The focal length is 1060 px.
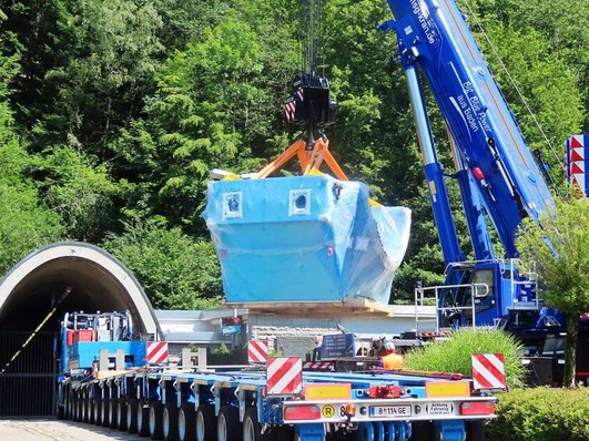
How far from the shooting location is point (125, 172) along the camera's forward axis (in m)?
51.3

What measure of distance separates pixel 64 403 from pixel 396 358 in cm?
1305

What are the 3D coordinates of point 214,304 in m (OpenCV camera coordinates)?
(-3.23, 3.38, 42.97)

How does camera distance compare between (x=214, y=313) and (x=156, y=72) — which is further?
(x=156, y=72)

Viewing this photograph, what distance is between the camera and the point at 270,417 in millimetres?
12391

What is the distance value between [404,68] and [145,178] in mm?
27727

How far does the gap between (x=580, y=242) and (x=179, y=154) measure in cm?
3075

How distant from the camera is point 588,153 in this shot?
70.6ft

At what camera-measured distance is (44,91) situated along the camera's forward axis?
51939 mm

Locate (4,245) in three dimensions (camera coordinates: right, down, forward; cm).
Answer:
(-1127, 97, 4122)

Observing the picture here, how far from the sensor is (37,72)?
172 ft

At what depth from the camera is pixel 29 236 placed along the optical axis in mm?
41638

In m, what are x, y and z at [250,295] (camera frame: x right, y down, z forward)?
(-1.28, 2.16, 30.75)

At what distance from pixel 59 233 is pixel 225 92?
11.1 meters

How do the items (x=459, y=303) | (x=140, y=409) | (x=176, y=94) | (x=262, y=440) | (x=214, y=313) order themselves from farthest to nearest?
(x=176, y=94) → (x=214, y=313) → (x=459, y=303) → (x=140, y=409) → (x=262, y=440)

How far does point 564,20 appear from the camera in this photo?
182 feet

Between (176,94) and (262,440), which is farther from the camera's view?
(176,94)

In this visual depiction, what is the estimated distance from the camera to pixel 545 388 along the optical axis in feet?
55.9

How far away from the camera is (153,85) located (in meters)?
52.5

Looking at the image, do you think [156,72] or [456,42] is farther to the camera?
[156,72]

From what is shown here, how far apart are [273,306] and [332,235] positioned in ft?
9.94

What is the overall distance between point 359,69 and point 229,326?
23.2 m

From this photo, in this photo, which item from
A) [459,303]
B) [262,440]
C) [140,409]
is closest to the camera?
[262,440]
